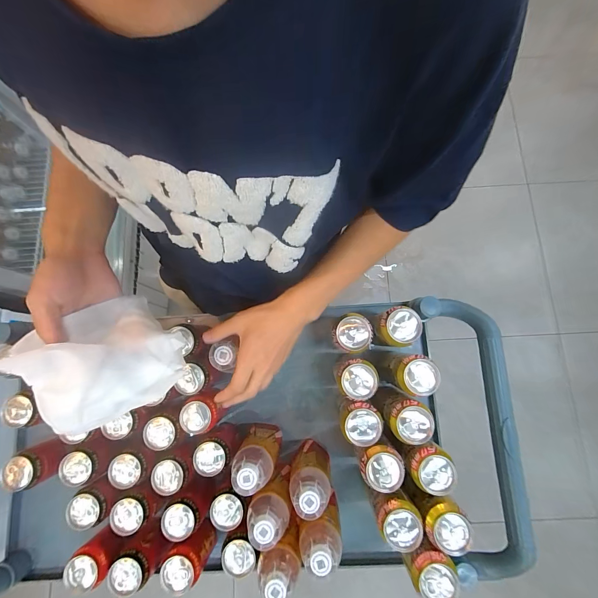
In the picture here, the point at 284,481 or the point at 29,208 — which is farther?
the point at 29,208

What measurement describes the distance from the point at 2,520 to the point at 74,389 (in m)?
0.710

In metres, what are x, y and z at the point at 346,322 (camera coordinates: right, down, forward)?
(0.075, 0.037, 0.483)

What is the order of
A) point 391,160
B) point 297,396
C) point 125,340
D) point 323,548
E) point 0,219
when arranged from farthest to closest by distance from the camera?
point 0,219
point 297,396
point 323,548
point 125,340
point 391,160

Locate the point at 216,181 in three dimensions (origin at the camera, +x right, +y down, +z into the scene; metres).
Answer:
(-0.064, -0.092, 0.236)

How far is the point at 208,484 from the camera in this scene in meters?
0.584

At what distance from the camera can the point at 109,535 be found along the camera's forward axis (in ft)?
1.677

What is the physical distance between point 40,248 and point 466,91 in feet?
3.767

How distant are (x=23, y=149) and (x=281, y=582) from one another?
1.291m

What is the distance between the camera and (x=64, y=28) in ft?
0.587

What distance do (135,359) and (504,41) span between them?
0.427 meters

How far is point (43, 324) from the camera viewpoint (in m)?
0.314

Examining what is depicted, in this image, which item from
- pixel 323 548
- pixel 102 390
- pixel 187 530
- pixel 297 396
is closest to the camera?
pixel 102 390

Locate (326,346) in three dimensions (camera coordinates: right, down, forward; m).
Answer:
(0.058, 0.099, 0.631)

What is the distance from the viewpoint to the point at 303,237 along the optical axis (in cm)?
32.0

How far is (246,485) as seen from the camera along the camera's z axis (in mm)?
435

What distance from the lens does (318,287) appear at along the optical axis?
1.342 ft

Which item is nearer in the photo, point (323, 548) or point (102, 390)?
point (102, 390)

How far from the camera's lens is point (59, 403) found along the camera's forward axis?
302 millimetres

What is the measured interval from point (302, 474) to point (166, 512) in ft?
0.815

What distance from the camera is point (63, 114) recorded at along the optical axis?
229 millimetres

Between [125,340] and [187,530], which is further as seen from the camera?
[187,530]

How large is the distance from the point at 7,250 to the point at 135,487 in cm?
81.8
